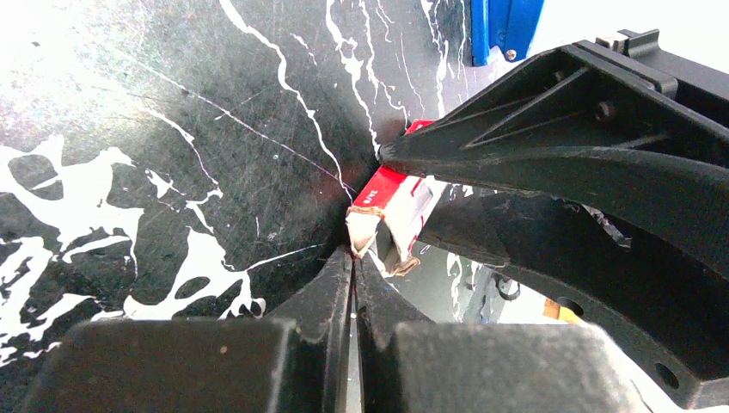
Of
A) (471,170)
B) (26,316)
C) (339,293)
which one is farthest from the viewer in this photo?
(471,170)

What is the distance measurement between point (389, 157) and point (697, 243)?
9.6 cm

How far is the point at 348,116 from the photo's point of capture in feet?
0.462

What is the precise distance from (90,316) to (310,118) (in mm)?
82

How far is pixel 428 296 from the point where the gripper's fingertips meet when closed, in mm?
108

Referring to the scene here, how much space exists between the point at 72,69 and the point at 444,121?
120mm

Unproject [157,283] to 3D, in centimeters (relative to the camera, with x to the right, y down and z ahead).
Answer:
(-4.9, 1.8, 9.0)

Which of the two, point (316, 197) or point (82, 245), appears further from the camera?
point (316, 197)

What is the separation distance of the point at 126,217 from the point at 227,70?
44 millimetres

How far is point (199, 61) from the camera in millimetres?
89

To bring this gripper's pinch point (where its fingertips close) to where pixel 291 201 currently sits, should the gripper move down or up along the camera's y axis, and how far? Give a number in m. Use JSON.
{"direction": "up", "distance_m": 0.020}

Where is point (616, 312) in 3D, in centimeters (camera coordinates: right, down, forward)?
(8.4, 3.3, 11.9)

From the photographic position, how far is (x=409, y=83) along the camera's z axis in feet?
0.570

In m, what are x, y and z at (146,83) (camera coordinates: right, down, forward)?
(-0.046, -0.028, 0.080)

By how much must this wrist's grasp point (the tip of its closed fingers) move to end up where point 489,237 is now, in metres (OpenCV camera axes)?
(0.057, -0.006, 0.005)

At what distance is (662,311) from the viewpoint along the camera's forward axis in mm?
116

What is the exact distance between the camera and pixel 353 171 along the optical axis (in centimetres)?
14.9

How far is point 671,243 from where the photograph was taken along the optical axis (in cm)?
8.7

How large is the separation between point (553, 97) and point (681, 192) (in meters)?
0.056

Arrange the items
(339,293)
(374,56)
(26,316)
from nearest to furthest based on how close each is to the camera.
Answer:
(26,316)
(339,293)
(374,56)

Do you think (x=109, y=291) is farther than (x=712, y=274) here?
No

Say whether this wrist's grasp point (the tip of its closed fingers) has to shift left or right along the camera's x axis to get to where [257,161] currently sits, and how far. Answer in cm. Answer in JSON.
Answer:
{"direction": "left", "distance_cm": 2.7}

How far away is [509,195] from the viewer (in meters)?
0.170

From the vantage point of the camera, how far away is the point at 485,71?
257 millimetres

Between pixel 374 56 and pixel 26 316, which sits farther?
pixel 374 56

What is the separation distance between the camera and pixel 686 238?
0.271 ft

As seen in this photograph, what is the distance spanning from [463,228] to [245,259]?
95 millimetres
